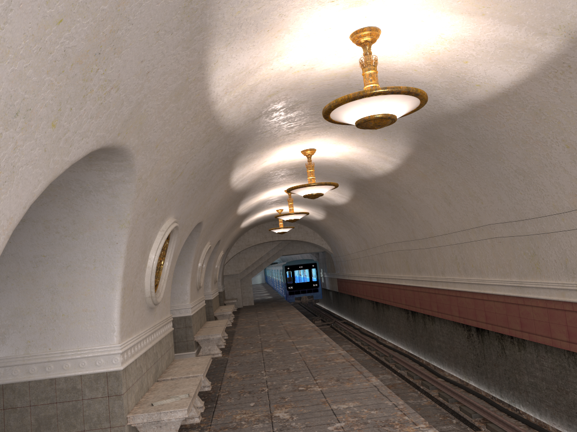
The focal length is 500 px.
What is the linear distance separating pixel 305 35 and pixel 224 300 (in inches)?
792

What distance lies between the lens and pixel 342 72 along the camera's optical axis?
582 cm

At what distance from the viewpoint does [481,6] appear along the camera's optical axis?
4.33m

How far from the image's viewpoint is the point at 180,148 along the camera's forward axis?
204 inches

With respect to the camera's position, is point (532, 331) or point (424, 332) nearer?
point (532, 331)

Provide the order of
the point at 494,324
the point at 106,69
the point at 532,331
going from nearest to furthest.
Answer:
1. the point at 106,69
2. the point at 532,331
3. the point at 494,324

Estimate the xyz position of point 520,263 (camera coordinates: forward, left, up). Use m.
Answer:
(7.76, -3.61, -0.74)

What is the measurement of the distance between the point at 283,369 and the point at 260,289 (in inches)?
1356

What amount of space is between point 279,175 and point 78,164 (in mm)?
7895

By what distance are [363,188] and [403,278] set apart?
10.2 ft

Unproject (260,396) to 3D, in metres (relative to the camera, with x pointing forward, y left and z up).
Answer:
(7.21, 0.41, -2.62)

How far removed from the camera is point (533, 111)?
5.58 meters

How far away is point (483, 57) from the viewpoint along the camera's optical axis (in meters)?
5.14

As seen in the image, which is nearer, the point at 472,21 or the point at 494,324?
the point at 472,21

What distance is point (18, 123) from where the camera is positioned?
232 cm

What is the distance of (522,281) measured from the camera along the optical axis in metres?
7.76

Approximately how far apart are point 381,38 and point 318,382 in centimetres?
513

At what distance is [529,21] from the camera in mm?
4365

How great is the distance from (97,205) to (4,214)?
7.13ft

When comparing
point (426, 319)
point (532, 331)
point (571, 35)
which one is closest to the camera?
point (571, 35)

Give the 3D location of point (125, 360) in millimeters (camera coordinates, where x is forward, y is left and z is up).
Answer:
(5187, 1693, -1506)

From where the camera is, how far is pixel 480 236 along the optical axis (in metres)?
8.79

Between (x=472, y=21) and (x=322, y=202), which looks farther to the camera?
(x=322, y=202)
